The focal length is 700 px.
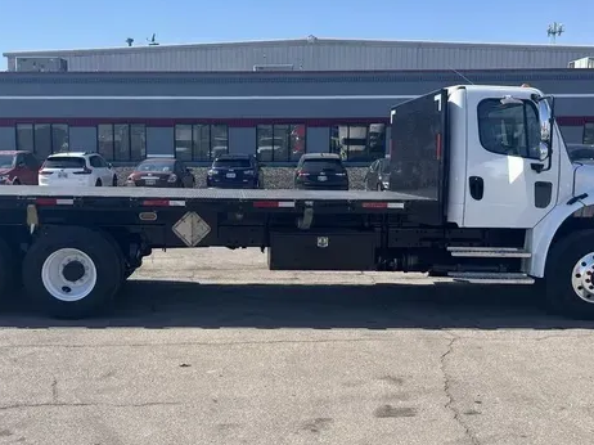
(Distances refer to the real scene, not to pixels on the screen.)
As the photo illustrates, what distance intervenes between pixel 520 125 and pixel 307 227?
111 inches

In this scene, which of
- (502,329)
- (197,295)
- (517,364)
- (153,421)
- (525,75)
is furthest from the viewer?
(525,75)

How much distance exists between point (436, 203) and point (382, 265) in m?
1.08

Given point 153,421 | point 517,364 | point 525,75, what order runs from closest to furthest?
point 153,421 → point 517,364 → point 525,75

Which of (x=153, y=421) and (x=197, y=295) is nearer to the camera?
(x=153, y=421)

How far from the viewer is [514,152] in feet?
28.0

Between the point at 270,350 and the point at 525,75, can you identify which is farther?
the point at 525,75

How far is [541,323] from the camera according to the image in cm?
861

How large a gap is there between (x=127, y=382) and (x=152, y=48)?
4868 centimetres

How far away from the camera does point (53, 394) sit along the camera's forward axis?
18.8 ft

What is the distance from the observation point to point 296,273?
1189 centimetres

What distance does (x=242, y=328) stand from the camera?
26.4 feet

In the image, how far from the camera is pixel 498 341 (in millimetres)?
7724

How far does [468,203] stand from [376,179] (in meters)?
16.5

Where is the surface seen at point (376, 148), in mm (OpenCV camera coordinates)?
(4072, -3830, 36459)

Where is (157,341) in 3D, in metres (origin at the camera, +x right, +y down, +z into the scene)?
(-1.51, 1.29, 7.43)

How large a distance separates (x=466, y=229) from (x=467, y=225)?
29 centimetres

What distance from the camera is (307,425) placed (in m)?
5.21

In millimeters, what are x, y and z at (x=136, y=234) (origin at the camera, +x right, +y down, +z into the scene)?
(-2053, 156, 8810)

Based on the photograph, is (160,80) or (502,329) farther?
(160,80)

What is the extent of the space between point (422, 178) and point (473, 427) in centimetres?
440

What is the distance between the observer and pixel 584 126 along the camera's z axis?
3604cm

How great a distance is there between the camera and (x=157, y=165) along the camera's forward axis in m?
26.0
